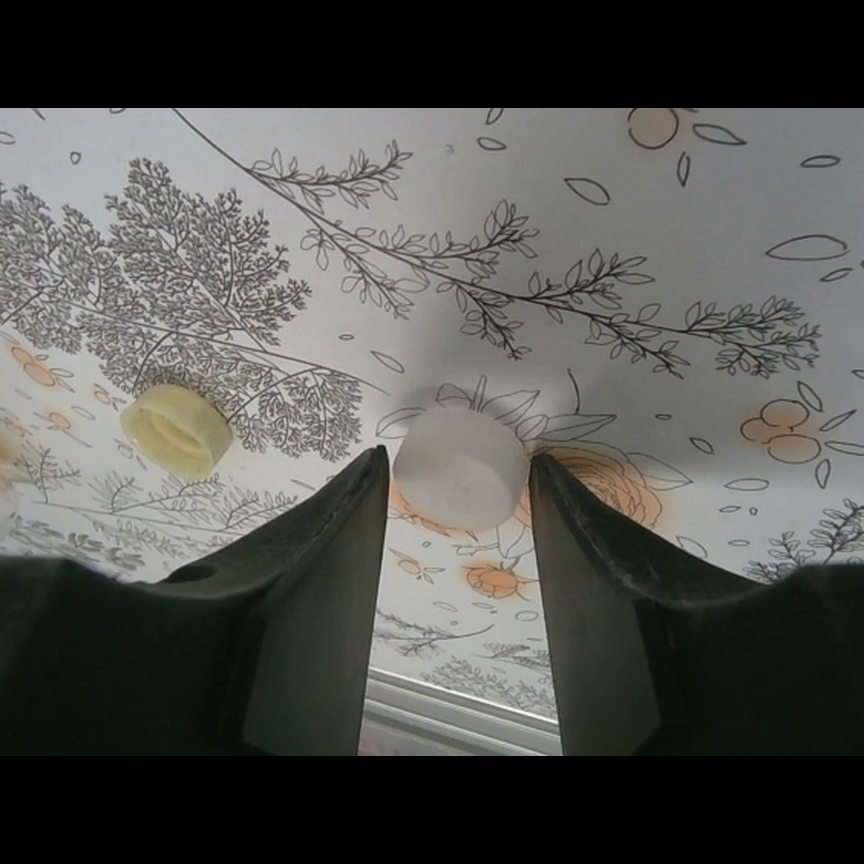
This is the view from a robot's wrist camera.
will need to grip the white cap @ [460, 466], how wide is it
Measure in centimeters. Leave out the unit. 3.1
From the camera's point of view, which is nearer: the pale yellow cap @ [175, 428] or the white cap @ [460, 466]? white cap
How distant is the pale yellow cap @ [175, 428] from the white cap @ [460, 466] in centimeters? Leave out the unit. 10.3
